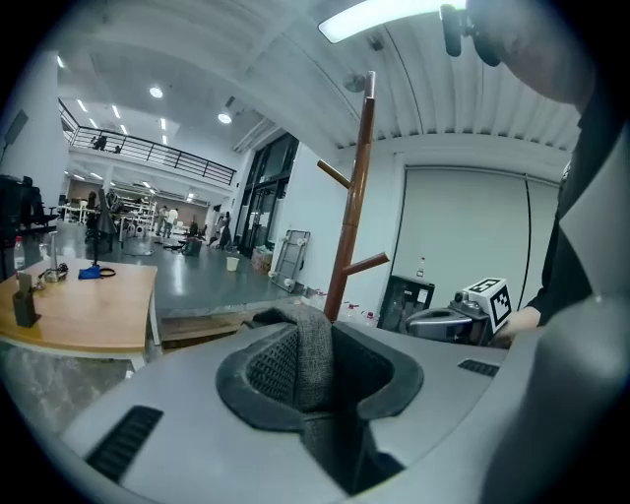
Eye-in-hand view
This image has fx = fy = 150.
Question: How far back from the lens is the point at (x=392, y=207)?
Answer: Roughly 70.4 in

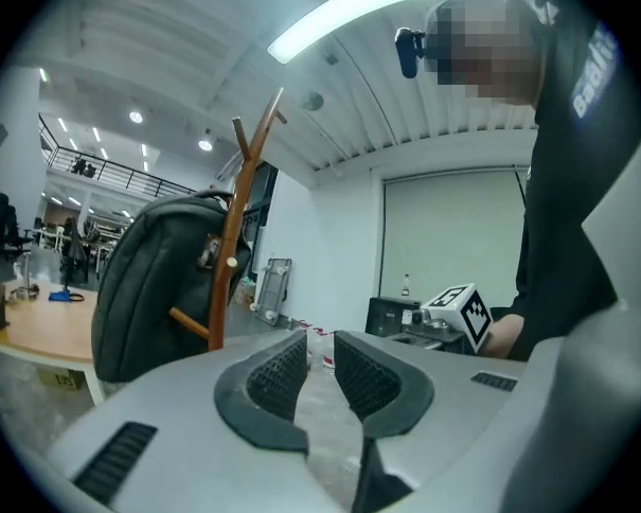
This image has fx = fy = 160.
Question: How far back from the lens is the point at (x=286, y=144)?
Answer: Roughly 75.5 in

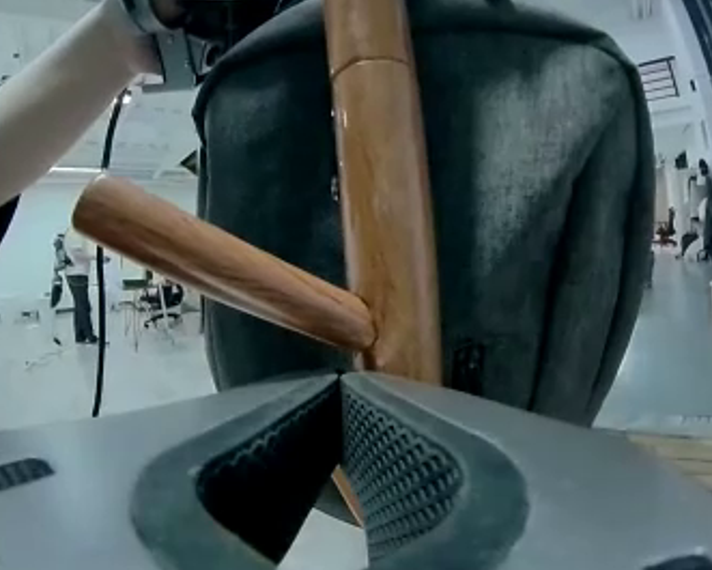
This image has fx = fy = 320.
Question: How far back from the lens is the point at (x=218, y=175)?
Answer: Roughly 6.4 in

